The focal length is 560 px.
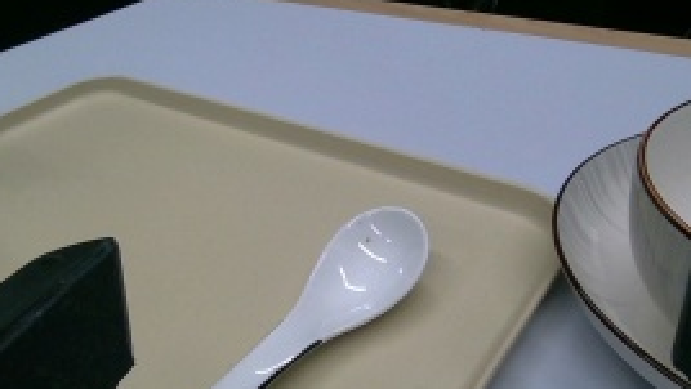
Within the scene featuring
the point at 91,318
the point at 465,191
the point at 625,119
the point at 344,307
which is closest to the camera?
the point at 91,318

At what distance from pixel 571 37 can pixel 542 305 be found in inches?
13.85

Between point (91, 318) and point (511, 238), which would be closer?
point (91, 318)

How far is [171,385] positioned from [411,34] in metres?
0.367

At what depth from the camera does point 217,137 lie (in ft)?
1.177

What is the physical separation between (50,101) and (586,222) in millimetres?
375

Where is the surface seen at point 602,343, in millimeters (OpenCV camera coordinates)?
(94, 55, 200)

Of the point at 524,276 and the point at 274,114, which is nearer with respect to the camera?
the point at 524,276

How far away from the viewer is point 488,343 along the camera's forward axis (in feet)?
0.657

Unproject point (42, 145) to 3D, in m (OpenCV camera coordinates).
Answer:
(-0.200, -0.032, 0.373)

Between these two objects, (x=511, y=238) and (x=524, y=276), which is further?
(x=511, y=238)

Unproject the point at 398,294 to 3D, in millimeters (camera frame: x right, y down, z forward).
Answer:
(21, 39, 216)

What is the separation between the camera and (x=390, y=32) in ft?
1.622

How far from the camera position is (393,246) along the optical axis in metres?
0.234

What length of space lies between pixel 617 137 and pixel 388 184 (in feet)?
0.448

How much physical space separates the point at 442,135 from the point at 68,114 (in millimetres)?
269

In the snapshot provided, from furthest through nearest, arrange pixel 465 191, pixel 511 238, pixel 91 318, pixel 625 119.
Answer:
pixel 625 119 → pixel 465 191 → pixel 511 238 → pixel 91 318

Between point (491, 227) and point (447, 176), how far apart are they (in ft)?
0.128

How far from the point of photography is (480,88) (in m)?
0.387

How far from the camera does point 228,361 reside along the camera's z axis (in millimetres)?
207

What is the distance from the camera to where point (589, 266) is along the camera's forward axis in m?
0.209

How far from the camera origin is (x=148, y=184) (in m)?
0.320

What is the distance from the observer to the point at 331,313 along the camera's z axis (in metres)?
0.215
